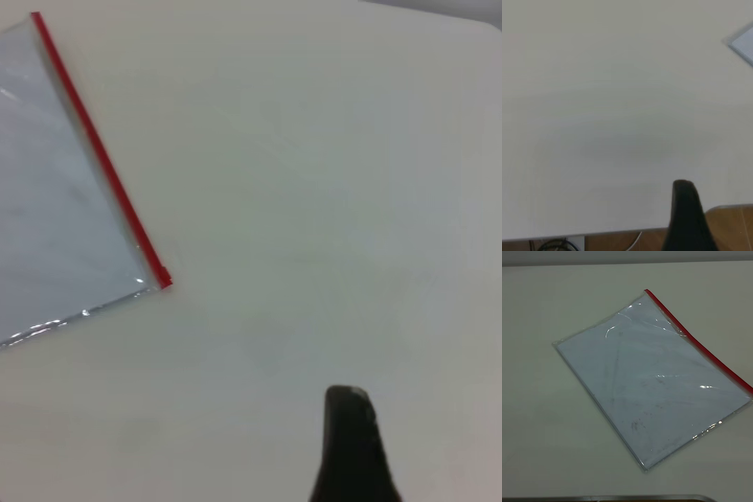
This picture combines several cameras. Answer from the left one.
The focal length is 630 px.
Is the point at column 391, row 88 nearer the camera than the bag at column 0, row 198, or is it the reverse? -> bag at column 0, row 198
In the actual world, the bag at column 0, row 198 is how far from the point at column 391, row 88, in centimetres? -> 40.3
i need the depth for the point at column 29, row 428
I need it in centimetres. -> 44.7
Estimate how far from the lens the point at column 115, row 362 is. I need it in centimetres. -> 48.0
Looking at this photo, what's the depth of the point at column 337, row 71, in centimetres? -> 67.6
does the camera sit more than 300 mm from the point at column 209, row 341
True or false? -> True
